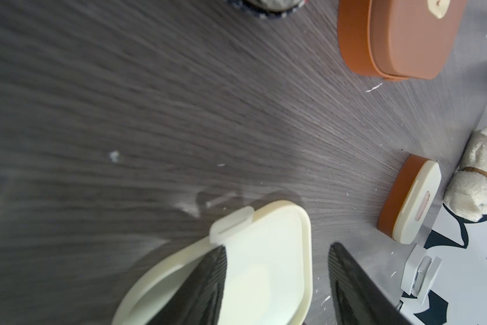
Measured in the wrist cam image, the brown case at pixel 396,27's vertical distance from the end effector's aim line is 9.4 cm up.
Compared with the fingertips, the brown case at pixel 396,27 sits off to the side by 5.8 cm right.
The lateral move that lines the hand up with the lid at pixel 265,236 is 0.4 cm left.
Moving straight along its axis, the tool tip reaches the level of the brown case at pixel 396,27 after 4.2 cm.
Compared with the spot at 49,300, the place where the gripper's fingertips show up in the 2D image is higher.
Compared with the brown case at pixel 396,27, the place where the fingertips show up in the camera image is lower.
